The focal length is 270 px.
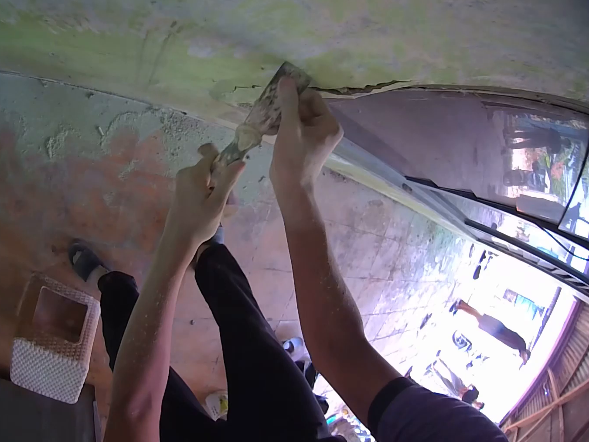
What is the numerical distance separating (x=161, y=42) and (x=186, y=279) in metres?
0.960

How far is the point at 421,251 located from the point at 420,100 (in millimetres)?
2072

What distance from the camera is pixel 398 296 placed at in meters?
2.129

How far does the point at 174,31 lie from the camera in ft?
0.704

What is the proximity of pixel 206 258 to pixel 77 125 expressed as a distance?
663 mm

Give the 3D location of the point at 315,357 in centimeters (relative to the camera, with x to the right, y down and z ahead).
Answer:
(3.7, 19.0, 34.1)

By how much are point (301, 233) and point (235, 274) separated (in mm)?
543

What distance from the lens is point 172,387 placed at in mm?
519

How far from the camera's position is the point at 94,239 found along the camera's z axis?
76.2 centimetres

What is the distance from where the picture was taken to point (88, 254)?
0.730 meters

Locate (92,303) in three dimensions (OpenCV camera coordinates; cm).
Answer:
(-74.9, 32.6, 76.8)

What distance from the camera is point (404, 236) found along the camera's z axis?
1.851 metres

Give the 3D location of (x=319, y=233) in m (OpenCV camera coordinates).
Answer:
(0.028, 0.013, 0.301)

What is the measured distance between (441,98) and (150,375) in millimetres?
472

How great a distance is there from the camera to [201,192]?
0.936 feet

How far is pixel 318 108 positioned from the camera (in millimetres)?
274

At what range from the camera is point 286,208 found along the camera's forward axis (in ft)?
0.989

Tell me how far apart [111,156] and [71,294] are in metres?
0.545
